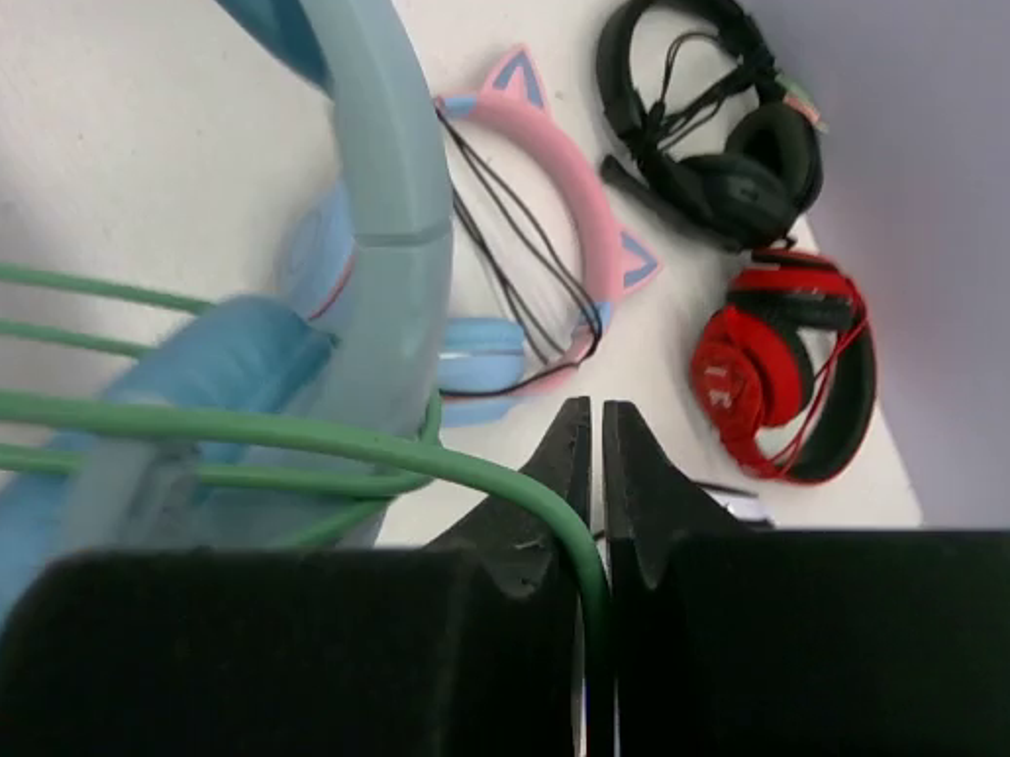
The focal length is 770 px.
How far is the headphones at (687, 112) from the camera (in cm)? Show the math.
Real size ≈ 18.8 cm
Opposite edges: (620, 9), (772, 242)
Apparent size = √((772 − 620)² + (242 − 9)²) = 278 px
Distance from the camera = focal length × real size / apparent size = 770 × 18.8 / 278 = 52.1 cm
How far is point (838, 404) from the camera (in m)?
0.61
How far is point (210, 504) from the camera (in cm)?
11.3
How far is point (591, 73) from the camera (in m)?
0.53
